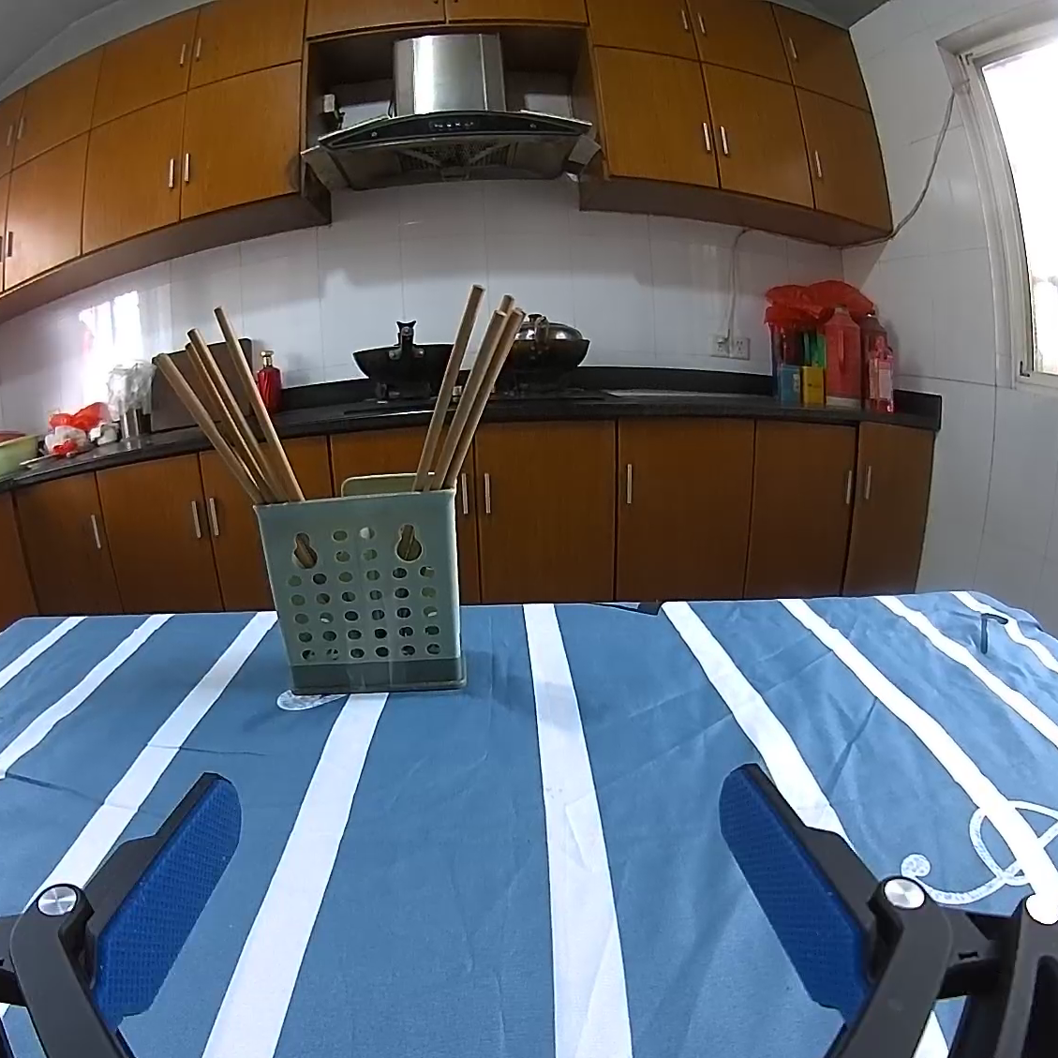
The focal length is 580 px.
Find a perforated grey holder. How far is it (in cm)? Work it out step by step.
Position in the image: (370, 615)
Edge pixels: (353, 478), (366, 690)
Size in pixels = sqrt((366 - 353)^2 + (690 - 478)^2) = 212 px
Actual size ≈ 15.5 cm
Distance = focal length * actual size / size in pixels = 580 * 15.5 / 212 = 42.4 cm
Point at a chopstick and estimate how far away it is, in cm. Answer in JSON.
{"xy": [438, 412], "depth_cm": 32.0}
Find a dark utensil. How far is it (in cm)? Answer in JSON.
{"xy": [412, 365], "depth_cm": 154.6}
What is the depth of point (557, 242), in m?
1.748
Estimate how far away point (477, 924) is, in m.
0.224
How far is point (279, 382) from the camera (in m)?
1.848
